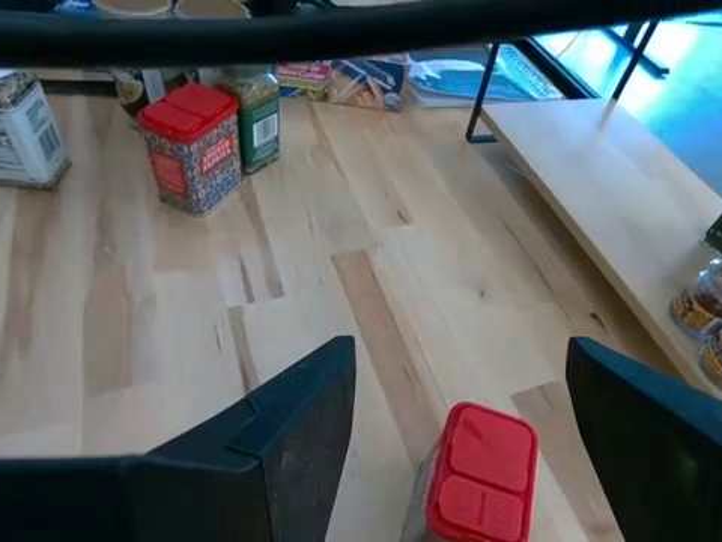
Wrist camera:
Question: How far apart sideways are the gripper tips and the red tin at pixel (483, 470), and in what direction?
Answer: 2.0 cm to the right

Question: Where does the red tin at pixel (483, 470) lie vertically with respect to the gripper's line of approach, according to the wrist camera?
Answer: 11.2 cm down

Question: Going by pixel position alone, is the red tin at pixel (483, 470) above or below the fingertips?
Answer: below

